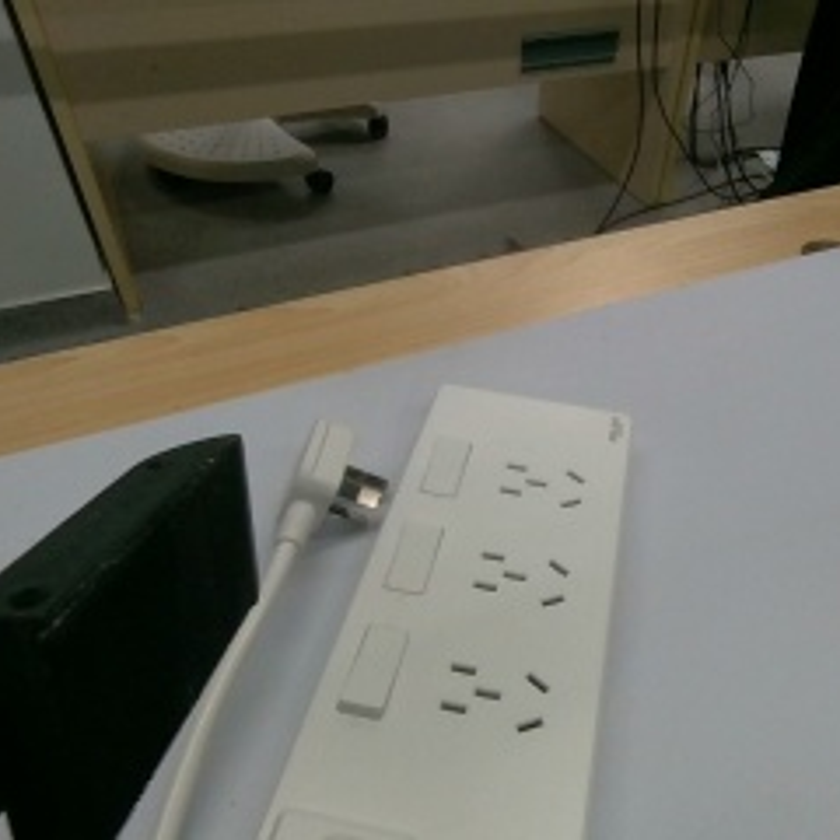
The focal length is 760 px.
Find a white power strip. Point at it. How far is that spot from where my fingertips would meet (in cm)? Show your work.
Where the fingertips would meet: pixel (573, 470), depth ~ 11.4 cm
White power strip: pixel (442, 754), depth ~ 21.7 cm
Forward = object depth - fingertip depth = 21.7 - 11.4 = 10.3 cm
Right of the fingertips ~ -2.8 cm
Down from the fingertips ~ 8.8 cm
Straight-line distance = sqrt(forward**2 + right**2 + down**2) = sqrt(10.3**2 + (-2.8)**2 + 8.8**2) = 13.8 cm
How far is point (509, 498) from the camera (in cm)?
28.8
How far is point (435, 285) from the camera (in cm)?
46.7
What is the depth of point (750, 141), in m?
1.808
